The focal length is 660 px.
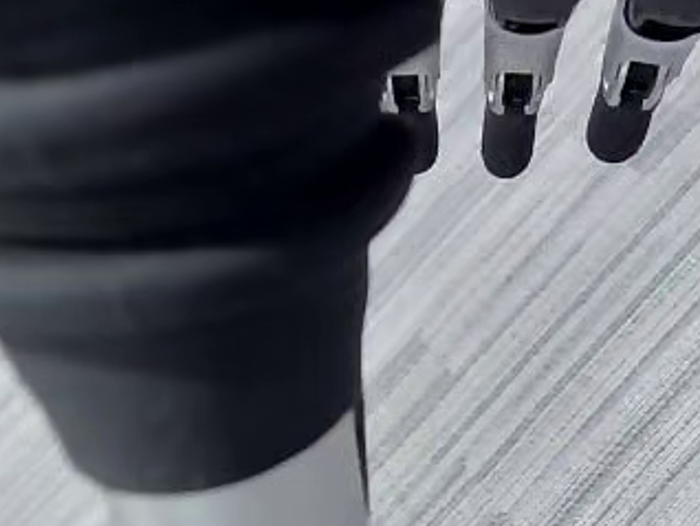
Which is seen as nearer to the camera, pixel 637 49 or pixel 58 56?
pixel 58 56

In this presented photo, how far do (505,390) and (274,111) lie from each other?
2.082ft

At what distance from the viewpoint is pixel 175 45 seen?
0.07 m

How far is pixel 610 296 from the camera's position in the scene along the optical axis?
2.125ft

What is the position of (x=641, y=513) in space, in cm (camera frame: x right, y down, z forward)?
(24.4, 20.9, 54.4)

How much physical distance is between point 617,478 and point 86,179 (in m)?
0.59

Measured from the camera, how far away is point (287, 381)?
0.392 feet

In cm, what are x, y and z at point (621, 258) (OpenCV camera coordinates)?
(27.9, -0.5, 66.1)

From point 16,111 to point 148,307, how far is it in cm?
2.3

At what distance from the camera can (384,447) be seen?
709 mm

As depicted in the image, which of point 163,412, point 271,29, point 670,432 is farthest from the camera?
point 670,432

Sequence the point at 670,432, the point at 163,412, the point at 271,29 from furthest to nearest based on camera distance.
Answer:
the point at 670,432 > the point at 163,412 > the point at 271,29

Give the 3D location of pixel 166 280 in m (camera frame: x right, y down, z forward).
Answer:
(-0.019, 0.002, 0.071)

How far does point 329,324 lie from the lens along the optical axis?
8.3 centimetres

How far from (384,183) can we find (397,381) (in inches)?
26.77

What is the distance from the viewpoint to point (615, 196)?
0.70 m

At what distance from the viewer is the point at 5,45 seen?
85mm

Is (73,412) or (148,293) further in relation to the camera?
(73,412)

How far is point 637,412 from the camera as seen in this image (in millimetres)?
582

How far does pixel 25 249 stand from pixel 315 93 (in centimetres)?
3.4

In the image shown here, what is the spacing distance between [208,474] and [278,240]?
0.217 feet

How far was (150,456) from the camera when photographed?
0.12 metres

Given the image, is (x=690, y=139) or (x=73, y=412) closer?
(x=73, y=412)
